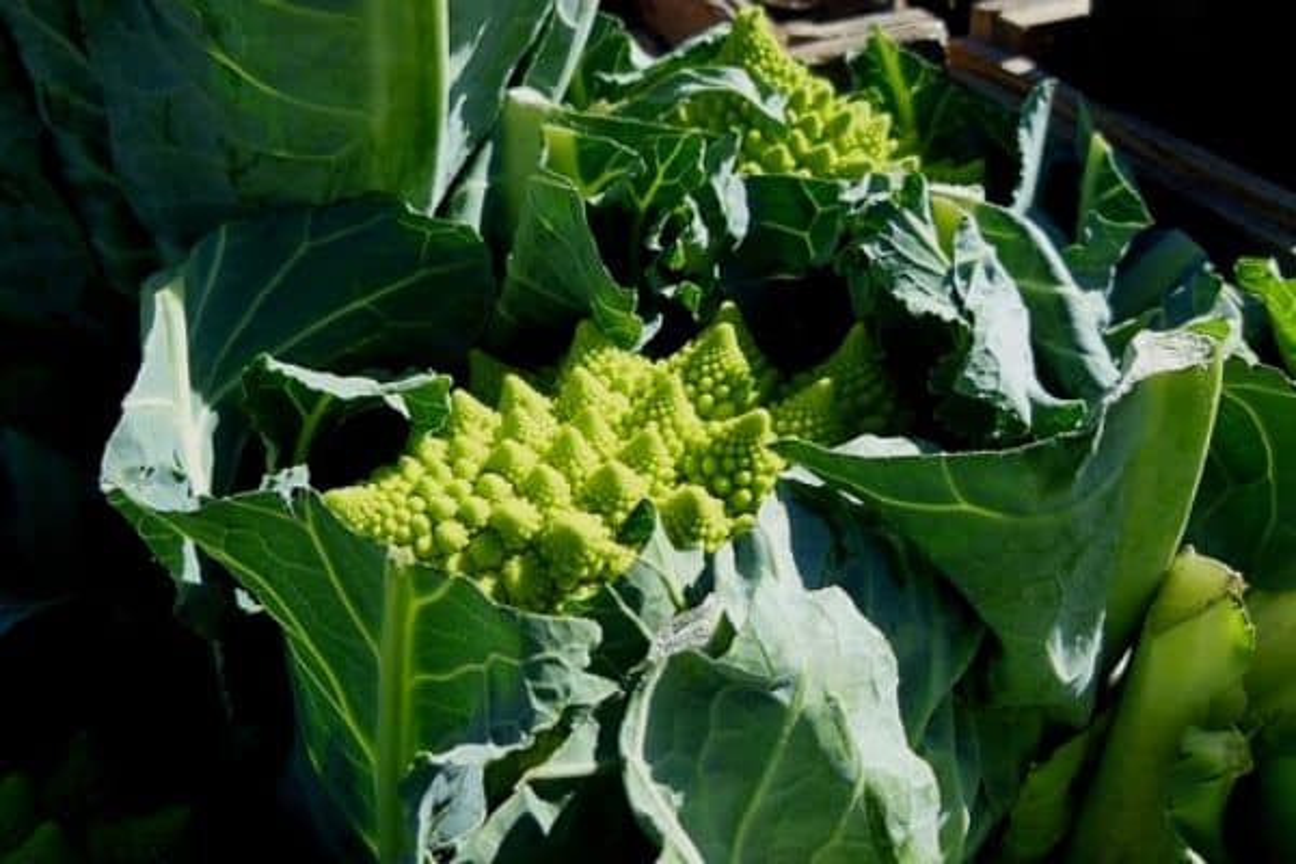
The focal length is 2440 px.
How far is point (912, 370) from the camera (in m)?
0.655
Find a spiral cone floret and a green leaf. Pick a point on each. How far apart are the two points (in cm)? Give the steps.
Spiral cone floret: pixel (608, 461), depth ≈ 61.5 cm
Green leaf: pixel (1055, 519), depth ≈ 57.3 cm
Offset across the image ≈ 10.6 cm
Depth offset = 61.5 - 57.3 = 4.2 cm
Total distance = √(offset across the image² + depth offset²) = √(10.6² + 4.2²) = 11.4 cm
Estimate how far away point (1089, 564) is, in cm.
58.1
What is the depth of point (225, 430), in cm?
64.1
